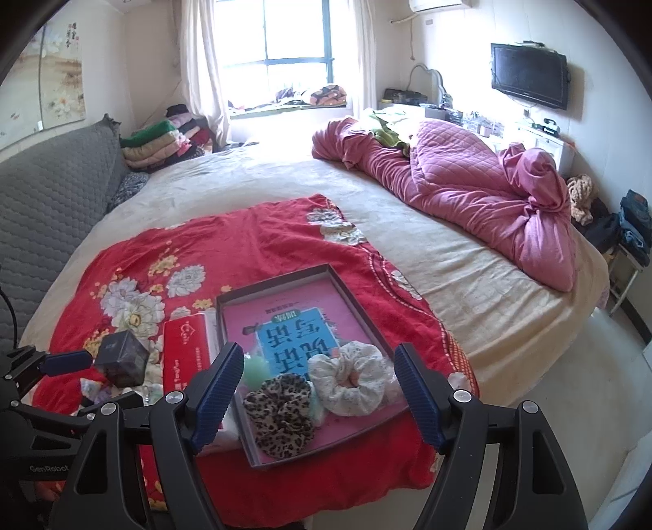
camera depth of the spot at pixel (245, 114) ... 231.0 centimetres.
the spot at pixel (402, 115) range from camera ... 121.1 centimetres.
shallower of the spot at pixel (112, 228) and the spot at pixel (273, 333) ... The spot at pixel (273, 333).
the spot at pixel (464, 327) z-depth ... 38.5 centimetres.
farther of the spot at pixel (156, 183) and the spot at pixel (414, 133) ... The spot at pixel (156, 183).
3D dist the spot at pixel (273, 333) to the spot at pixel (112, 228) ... 97.8 centimetres.
